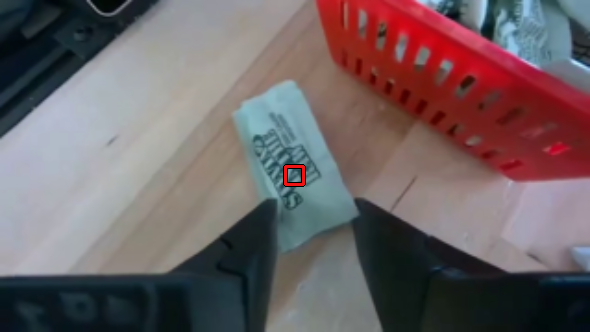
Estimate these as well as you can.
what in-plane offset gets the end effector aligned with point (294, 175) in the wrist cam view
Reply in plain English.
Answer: For a straight-on approach to point (294, 175), shift the end effector 1.0 cm to the left and 1.2 cm up.
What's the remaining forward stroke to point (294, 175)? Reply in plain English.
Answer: For the fingertips to be even with point (294, 175), the arm must advance 0.8 cm.
